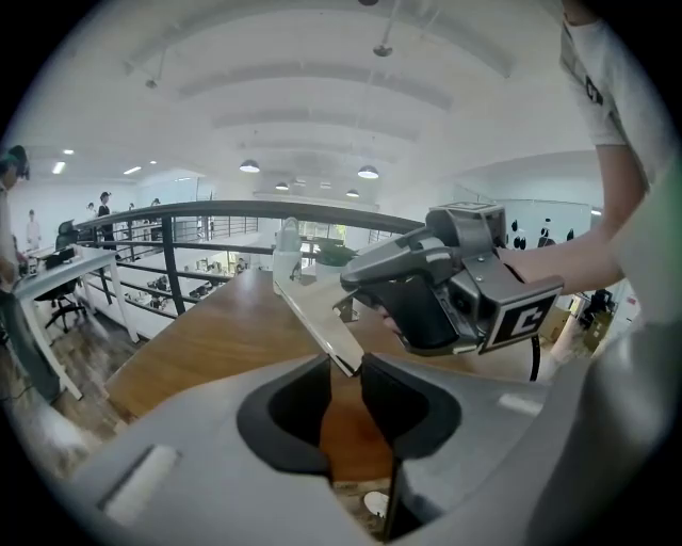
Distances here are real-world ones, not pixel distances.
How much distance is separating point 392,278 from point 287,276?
345 millimetres

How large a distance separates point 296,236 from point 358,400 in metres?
0.396

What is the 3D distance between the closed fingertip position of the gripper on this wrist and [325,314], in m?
0.045

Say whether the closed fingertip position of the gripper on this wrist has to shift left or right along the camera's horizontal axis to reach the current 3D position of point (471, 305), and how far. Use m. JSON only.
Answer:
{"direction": "right", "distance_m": 0.082}

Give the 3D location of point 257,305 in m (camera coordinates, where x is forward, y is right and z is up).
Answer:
(0.381, -0.221, -0.081)

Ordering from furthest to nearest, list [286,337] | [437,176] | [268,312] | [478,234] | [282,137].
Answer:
[282,137] → [437,176] → [268,312] → [286,337] → [478,234]

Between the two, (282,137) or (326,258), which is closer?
(326,258)

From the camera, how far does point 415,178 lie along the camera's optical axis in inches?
142.58

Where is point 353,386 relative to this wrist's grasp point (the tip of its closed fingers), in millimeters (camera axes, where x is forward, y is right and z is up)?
(101, 7, -114)

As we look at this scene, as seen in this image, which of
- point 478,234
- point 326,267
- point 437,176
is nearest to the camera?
point 478,234

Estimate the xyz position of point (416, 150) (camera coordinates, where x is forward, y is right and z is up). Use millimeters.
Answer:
(3322, 1860, 3157)

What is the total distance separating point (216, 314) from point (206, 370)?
0.166 meters

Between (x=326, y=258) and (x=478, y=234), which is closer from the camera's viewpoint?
(x=478, y=234)

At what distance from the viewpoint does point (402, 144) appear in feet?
10.858

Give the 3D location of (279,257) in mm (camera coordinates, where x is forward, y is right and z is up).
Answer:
(411, -169, 44)

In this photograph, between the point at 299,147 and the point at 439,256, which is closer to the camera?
the point at 439,256

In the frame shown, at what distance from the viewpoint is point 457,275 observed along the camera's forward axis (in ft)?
0.347

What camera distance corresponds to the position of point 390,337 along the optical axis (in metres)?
0.337

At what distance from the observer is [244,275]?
546mm

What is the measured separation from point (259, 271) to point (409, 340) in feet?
2.070

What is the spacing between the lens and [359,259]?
16.2 cm

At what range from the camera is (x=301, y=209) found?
2.192 ft

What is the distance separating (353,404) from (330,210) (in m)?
0.682

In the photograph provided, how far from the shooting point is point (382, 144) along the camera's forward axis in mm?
3425

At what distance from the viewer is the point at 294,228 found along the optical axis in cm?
42.6

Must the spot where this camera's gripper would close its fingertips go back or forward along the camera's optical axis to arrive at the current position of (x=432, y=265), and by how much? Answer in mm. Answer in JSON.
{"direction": "forward", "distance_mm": 20}

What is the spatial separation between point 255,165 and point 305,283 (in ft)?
13.737
